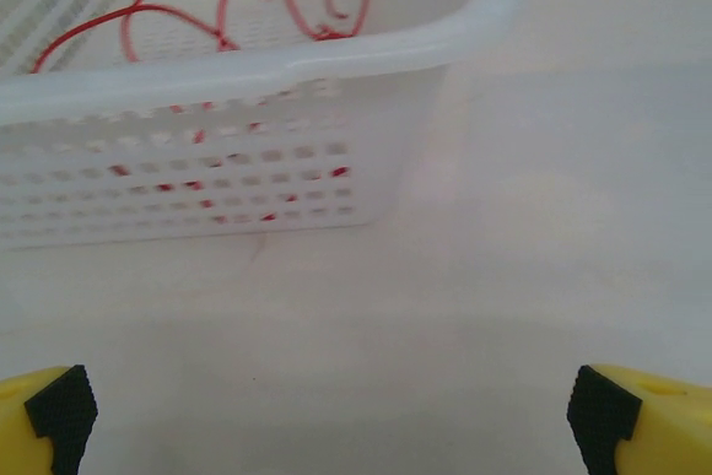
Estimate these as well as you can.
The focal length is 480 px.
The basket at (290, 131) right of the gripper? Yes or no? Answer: No
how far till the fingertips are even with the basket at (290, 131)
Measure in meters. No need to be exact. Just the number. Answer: 0.07
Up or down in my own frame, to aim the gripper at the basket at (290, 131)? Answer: up
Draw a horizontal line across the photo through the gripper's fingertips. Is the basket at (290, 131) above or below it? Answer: Above
